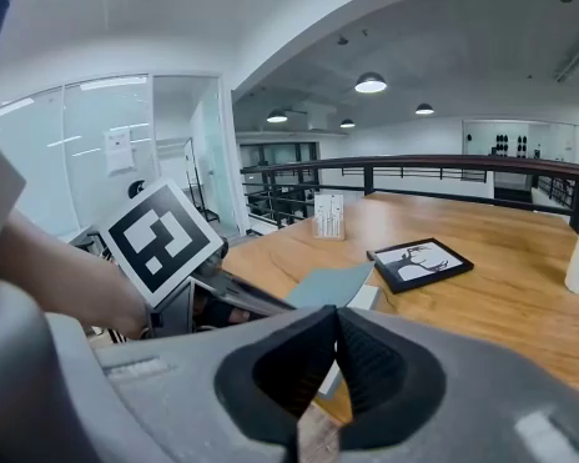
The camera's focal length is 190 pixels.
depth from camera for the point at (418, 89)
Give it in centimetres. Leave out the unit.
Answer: 349.3
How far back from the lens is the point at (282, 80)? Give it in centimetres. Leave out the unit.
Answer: 383.4
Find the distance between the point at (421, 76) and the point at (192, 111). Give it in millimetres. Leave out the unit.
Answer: 5246
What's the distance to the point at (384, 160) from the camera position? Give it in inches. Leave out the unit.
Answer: 41.4
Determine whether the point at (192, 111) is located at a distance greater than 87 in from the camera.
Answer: Yes.
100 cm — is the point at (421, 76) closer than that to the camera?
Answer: No.
